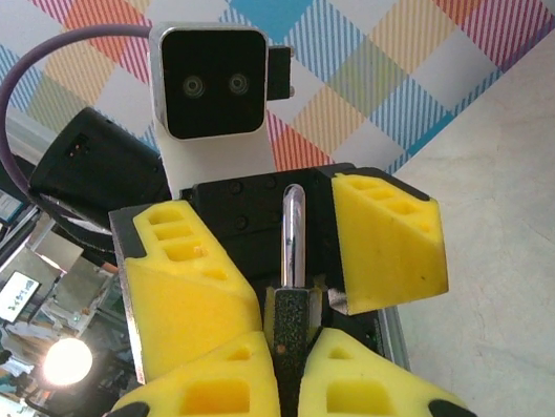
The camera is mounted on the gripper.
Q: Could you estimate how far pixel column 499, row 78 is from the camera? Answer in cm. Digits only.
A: 53.5
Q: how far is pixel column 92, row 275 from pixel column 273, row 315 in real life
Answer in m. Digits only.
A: 3.710
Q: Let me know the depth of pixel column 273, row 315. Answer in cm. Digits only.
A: 8.2
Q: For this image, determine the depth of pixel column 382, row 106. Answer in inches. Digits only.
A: 24.5
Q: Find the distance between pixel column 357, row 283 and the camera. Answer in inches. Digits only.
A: 6.5
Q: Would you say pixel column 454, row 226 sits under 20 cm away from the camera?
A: No.
